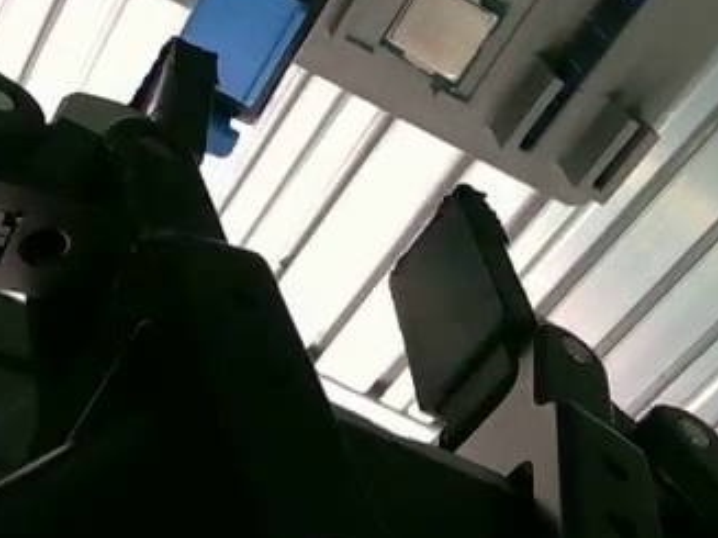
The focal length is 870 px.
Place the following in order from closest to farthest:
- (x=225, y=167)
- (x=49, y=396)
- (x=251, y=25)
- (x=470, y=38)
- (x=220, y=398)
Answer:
1. (x=220, y=398)
2. (x=49, y=396)
3. (x=251, y=25)
4. (x=470, y=38)
5. (x=225, y=167)

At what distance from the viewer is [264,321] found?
0.089m

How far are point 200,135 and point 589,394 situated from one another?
0.066 meters

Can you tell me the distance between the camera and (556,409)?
0.350ft

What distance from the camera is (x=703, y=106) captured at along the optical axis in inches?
14.74

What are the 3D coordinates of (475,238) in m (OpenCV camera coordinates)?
(0.019, -0.005, 0.147)

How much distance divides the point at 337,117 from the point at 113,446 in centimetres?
29.8

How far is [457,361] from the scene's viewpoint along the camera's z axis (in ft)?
0.453

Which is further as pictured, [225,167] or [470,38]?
[225,167]

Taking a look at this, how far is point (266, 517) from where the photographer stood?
6.9cm

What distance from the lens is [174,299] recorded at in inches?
3.41

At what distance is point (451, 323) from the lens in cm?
14.3

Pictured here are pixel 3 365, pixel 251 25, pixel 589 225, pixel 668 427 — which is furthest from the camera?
pixel 3 365

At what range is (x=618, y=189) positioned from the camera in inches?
15.49

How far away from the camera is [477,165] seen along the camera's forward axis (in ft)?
1.249

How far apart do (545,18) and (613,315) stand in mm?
158

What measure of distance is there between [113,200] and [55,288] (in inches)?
0.50

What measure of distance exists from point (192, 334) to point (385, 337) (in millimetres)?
349

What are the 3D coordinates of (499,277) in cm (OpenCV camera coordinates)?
(2.2, 0.1, 14.0)

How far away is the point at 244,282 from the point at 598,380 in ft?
0.189

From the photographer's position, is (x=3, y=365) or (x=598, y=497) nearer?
(x=598, y=497)

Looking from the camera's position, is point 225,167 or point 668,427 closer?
point 668,427

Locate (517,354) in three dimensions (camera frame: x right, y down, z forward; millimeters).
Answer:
(23, 12, 130)
